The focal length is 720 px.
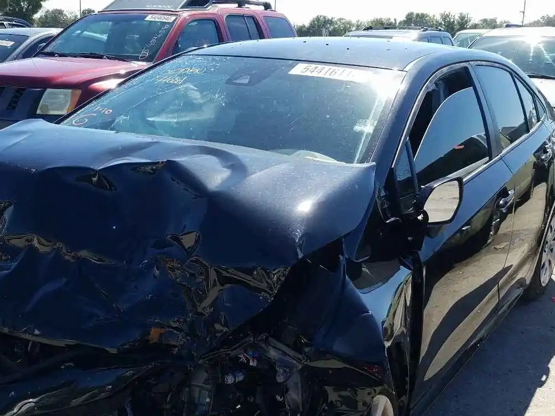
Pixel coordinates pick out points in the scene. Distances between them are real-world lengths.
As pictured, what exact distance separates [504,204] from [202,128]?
1601mm

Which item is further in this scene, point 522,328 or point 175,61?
point 522,328

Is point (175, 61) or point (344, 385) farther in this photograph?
point (175, 61)

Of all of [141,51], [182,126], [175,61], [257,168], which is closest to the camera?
[257,168]

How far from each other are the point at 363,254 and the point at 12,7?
57.0 metres

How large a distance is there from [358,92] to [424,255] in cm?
82

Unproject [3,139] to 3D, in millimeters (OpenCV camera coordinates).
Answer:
(-1131, -285, 2920)

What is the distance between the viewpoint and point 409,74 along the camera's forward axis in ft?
11.0

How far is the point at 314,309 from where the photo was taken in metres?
2.28

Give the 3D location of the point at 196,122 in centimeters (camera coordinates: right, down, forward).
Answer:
(-37, -39, 332)

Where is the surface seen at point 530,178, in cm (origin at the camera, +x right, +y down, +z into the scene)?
(145, -17, 433)

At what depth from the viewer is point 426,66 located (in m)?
3.44

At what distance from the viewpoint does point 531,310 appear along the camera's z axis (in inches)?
207

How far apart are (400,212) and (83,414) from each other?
1.40m

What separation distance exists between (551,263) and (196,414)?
402 centimetres

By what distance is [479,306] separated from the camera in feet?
12.1

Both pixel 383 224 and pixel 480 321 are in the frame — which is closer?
pixel 383 224

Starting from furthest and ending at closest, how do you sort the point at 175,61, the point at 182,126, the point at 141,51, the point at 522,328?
the point at 141,51
the point at 522,328
the point at 175,61
the point at 182,126

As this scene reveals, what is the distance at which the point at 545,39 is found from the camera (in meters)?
9.33

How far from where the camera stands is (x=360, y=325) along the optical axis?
2.28 metres

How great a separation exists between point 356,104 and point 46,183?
4.58 feet

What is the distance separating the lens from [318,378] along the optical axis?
2263 mm

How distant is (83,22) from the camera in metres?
8.66
